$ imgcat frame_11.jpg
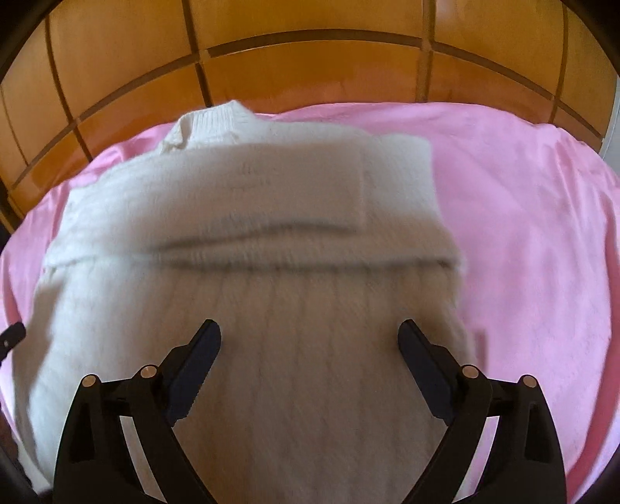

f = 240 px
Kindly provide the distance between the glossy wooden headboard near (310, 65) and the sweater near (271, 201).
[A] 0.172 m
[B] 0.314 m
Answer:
B
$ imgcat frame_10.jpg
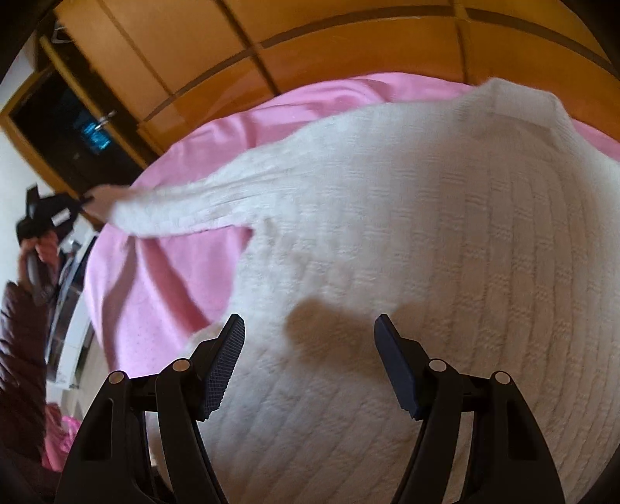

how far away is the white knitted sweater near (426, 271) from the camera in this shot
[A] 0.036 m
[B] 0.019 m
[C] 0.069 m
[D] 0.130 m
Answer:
D
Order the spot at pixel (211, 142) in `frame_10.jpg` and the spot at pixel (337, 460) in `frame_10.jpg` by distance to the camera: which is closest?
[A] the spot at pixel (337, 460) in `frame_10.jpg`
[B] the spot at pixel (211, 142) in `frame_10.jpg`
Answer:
A
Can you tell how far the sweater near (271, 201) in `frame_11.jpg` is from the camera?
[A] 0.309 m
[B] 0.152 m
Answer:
B
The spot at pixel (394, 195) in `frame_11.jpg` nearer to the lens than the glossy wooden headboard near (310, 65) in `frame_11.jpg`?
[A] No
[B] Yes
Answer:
B
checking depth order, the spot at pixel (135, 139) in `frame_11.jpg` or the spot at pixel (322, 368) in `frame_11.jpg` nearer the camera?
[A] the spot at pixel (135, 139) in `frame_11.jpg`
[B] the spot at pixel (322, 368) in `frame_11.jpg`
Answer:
B
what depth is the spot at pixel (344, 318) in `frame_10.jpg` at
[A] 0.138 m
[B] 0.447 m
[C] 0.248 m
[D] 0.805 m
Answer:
A
